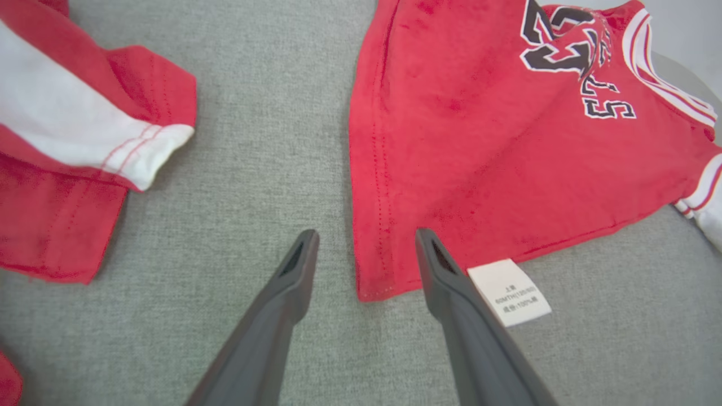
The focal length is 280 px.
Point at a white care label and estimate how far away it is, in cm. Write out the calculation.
Position in the image: (508, 291)
Edge pixels: (492, 263), (529, 320)
Span in the image = sqrt((529 - 492)**2 + (320 - 263)**2) = 68 px
Physical span ~ 2.9 cm
Distance = focal length * physical span / span in the image = 280 * 2.9 / 68 = 11.9 cm
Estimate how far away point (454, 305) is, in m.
0.073
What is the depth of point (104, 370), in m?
0.093
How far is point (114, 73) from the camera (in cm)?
11.0
